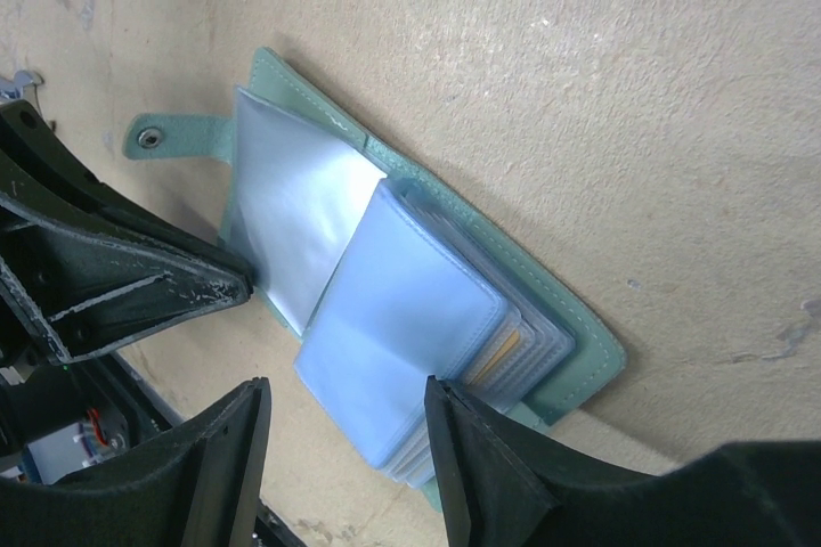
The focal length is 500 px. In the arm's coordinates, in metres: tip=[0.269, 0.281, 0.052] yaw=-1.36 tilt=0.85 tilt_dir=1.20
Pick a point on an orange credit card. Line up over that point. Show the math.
Orange credit card: at (507, 344)
Where the gripper would land: (396, 372)
Gap right in the image ≈ 0.036 m
Gap up in the image ≈ 0.020 m
Image right, in the arm's axes = (cos(yaw), sin(yaw)) = (cos(-1.36), sin(-1.36)) = (0.209, -0.978)
Image up, in the arm's axes = (-sin(yaw), cos(yaw)) = (0.978, 0.209)
Move = gap right × image right + gap up × image up = 0.036 × (0.209, -0.978) + 0.020 × (0.978, 0.209) = (0.027, -0.031) m
Goal = tip + move = (0.269, 0.281) + (0.027, -0.031) = (0.296, 0.250) m
Distance to move = √(0.027² + (-0.031)²) = 0.041 m
Lined up before the move (within 0.02 m)? 0.041 ≥ 0.02, so no
